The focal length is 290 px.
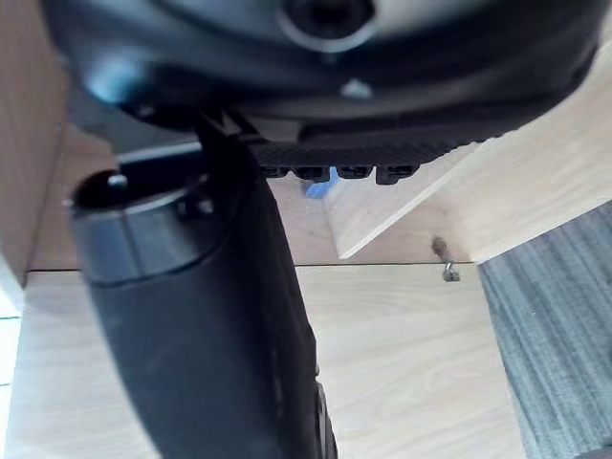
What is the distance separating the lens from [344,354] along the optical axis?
1.426ft

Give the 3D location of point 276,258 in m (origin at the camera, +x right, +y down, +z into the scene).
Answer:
(-0.008, 0.006, 0.065)

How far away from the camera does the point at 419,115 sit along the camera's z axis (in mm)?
57

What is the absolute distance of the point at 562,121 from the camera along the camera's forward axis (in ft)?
1.816

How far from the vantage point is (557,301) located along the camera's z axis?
1.987 ft

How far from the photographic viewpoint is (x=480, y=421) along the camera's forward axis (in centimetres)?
54.8

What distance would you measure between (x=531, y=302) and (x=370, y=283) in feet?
1.363

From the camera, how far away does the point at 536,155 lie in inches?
23.22

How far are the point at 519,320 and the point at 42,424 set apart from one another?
82.7 centimetres

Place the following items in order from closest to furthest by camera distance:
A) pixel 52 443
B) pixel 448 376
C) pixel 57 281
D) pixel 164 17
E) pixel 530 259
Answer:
pixel 164 17, pixel 52 443, pixel 57 281, pixel 448 376, pixel 530 259

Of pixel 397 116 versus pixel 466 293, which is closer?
pixel 397 116

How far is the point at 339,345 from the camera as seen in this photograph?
1.424 ft

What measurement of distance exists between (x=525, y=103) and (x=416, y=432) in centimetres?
54.1

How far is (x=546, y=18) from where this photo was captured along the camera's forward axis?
0.044 m

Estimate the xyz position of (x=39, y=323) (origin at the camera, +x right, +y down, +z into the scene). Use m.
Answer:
(-0.256, 0.084, 0.269)

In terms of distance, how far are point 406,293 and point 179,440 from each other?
0.549m

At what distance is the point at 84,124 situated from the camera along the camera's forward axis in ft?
0.164

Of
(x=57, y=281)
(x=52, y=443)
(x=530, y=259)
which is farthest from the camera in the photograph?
(x=530, y=259)

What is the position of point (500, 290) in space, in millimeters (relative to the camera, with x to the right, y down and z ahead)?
(459, 136, 702)

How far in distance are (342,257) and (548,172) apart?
1.509 ft

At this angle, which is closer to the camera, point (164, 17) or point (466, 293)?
point (164, 17)

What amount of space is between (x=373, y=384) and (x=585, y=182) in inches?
21.01

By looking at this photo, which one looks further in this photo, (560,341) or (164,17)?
(560,341)
